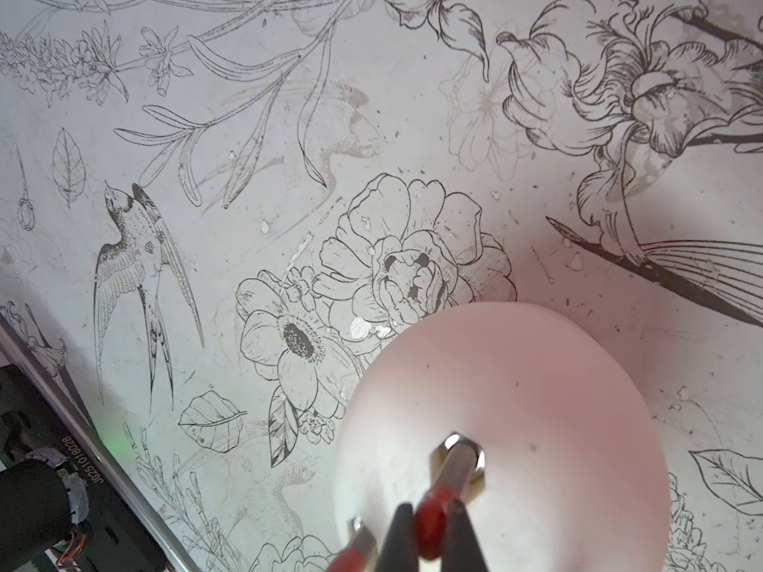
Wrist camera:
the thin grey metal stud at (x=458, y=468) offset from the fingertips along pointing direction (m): 0.018
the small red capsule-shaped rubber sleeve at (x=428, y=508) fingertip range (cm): 0.5
